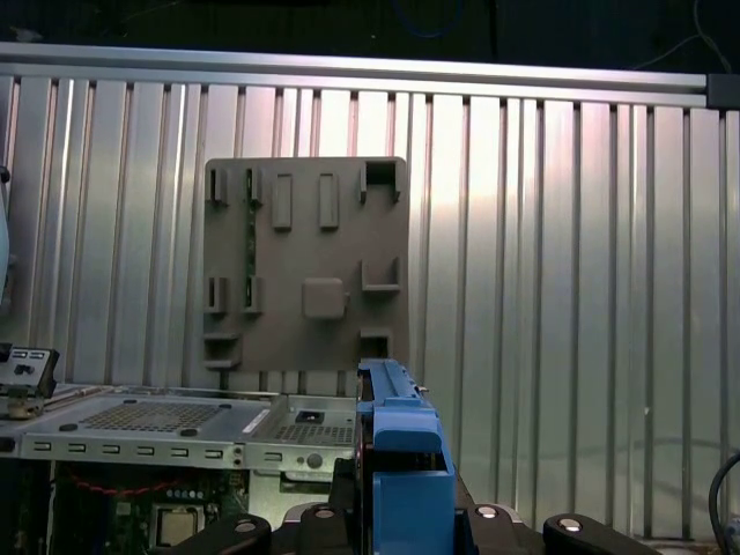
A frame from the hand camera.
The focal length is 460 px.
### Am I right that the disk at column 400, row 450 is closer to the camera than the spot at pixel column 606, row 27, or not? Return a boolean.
True

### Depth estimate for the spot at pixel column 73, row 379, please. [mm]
Maybe 460 mm.

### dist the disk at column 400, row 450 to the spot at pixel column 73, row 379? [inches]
About 18.4 in, straight-line.

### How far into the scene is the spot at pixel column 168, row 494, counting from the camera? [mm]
The depth is 431 mm.

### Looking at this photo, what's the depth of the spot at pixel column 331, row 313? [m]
0.324 m.

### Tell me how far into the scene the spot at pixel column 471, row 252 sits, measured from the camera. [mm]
The depth is 476 mm.

